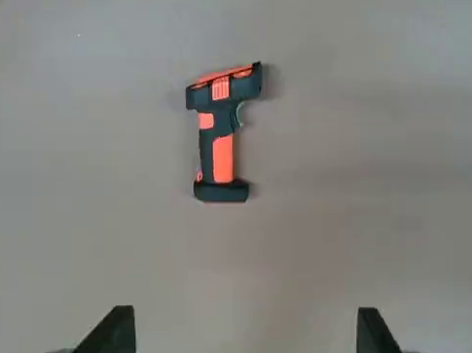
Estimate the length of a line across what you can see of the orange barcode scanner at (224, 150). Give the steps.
Actual size ~ 17.5 cm
Edges: (224, 71), (224, 201)
Apparent size = 201 - 71 = 130 px
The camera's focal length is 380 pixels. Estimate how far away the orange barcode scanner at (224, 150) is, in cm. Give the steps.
Distance from the camera = focal length * actual size / apparent size = 380 * 17.5 / 130 = 51.2 cm
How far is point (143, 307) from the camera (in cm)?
62.1
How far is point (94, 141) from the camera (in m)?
0.532
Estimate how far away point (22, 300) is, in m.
0.619
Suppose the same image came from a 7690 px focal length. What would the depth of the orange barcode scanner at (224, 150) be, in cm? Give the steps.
Distance from the camera = focal length * actual size / apparent size = 7690 * 17.5 / 130 = 1035.2 cm
